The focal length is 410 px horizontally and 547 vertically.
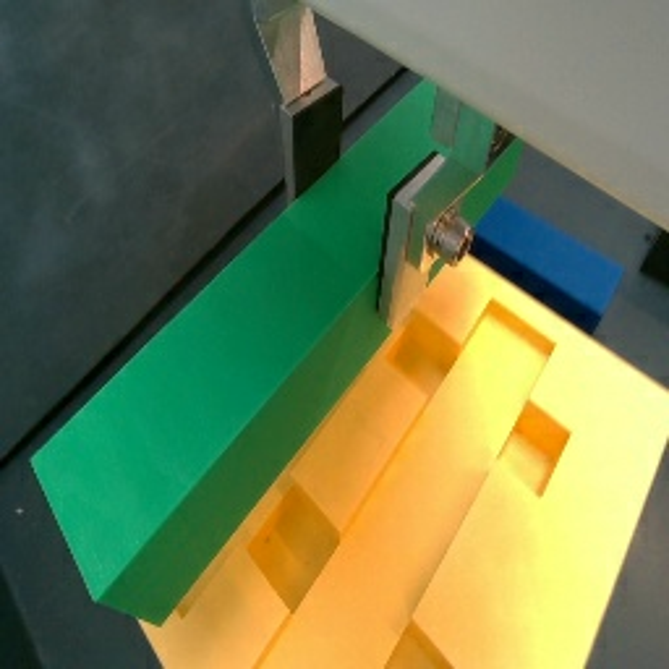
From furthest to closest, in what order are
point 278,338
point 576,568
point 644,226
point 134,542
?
point 644,226, point 576,568, point 278,338, point 134,542

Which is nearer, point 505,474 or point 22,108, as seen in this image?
point 505,474

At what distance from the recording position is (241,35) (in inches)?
13.94

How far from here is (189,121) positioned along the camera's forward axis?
0.332 metres

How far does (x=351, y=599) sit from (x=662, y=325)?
0.266 m

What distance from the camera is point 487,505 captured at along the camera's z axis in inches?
7.42

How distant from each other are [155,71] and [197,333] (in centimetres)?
27.4

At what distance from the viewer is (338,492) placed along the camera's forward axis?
197 mm

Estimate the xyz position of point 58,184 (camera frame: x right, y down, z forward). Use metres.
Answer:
(-0.189, -0.081, 0.286)

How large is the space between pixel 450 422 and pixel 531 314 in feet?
0.226

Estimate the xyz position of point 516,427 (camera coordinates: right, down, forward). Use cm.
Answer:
(10.6, 3.8, 22.8)

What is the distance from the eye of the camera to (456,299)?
24.3 cm

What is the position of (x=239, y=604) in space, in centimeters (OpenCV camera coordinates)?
(-3.8, 8.8, 17.8)

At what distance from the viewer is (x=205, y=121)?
13.32 inches

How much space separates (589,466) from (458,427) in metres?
0.061

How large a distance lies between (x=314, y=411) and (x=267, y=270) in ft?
0.124

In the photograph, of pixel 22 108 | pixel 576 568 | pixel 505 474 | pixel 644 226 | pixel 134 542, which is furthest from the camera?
pixel 644 226

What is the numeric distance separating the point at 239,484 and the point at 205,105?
11.58 inches

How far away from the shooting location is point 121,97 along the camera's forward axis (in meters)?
0.306

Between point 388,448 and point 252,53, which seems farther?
point 252,53

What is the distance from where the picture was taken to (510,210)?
296 millimetres

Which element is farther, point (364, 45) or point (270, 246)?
point (364, 45)

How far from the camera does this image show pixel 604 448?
0.642 feet
